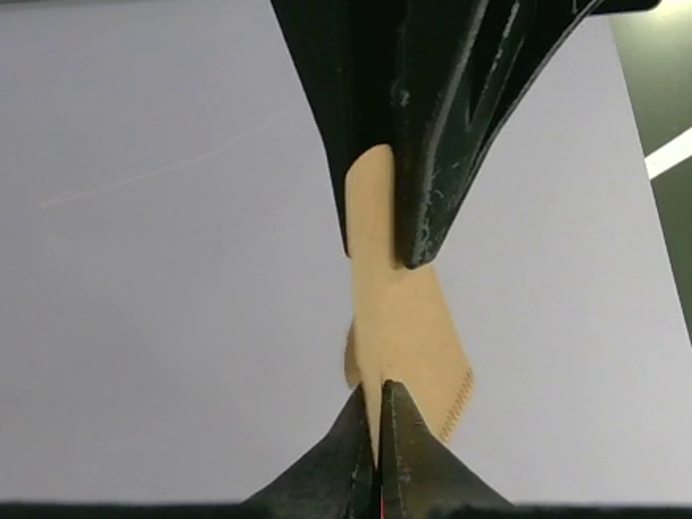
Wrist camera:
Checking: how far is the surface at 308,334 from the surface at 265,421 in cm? 10.0
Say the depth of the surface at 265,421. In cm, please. 63.2
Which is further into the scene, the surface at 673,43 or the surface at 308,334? surface at 673,43
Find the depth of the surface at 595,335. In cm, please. 69.0
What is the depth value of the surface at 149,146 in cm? 68.8
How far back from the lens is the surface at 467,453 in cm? 64.2
